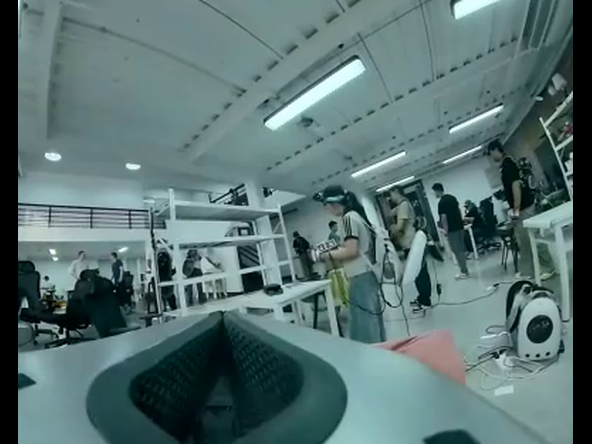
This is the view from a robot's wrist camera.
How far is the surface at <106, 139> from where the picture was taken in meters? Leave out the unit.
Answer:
1.93
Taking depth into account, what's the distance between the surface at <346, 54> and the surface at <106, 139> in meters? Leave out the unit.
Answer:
3.10
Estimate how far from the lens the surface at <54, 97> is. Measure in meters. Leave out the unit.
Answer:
1.02
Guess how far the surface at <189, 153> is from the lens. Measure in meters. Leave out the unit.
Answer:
2.82
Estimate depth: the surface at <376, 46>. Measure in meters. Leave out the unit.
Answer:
2.02
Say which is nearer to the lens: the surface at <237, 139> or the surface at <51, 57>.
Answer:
surface at <51, 57>
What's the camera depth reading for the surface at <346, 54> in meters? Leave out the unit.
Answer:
2.05
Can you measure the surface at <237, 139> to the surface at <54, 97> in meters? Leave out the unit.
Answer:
2.47
